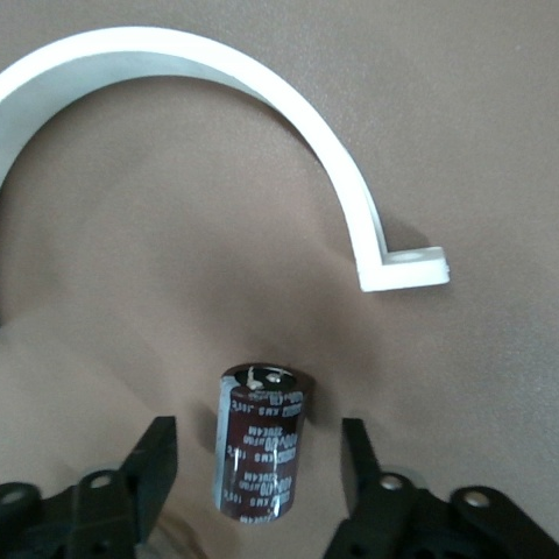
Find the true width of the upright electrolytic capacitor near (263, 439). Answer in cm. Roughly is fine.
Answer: Around 3 cm
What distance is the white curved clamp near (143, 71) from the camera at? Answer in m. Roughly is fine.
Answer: Around 0.15 m
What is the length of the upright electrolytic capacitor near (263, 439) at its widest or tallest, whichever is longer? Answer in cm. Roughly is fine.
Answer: Around 5 cm
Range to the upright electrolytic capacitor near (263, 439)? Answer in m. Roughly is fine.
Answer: Around 0.14 m
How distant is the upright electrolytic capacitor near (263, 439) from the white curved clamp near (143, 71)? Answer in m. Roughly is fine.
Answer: Around 0.13 m
